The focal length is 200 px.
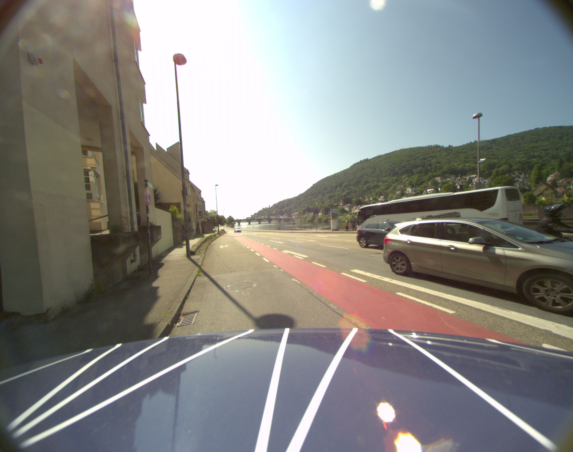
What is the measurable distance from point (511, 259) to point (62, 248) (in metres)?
8.03

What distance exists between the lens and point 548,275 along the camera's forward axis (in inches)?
121

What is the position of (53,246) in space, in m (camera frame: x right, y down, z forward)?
(-4.02, 0.32, 3.45)

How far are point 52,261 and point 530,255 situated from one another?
26.3 ft

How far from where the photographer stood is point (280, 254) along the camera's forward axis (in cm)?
1101

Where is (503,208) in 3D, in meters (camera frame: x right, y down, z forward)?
(13.73, -1.24, 12.79)

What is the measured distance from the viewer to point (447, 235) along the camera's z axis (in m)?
4.86

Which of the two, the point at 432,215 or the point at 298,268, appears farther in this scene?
the point at 432,215

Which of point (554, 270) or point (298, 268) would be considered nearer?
point (554, 270)

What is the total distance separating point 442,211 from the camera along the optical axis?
15.9 m

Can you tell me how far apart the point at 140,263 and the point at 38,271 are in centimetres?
590

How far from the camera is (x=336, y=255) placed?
10.0 m

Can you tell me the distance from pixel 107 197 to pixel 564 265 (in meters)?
10.2

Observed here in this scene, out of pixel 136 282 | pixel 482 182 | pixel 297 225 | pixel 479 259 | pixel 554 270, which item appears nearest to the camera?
pixel 554 270

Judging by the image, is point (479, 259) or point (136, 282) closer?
point (479, 259)

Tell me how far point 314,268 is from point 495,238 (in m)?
4.86

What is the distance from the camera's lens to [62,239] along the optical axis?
12.1ft

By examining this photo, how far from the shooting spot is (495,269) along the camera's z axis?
3657 mm

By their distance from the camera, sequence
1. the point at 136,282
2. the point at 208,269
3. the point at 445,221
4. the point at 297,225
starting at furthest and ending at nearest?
the point at 297,225 → the point at 445,221 → the point at 208,269 → the point at 136,282

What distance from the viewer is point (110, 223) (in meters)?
6.15

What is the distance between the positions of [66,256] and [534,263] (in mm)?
8136

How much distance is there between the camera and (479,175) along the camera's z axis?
17.6 metres

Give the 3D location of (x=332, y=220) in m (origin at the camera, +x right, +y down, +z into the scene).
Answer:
(7.47, -1.33, 33.79)
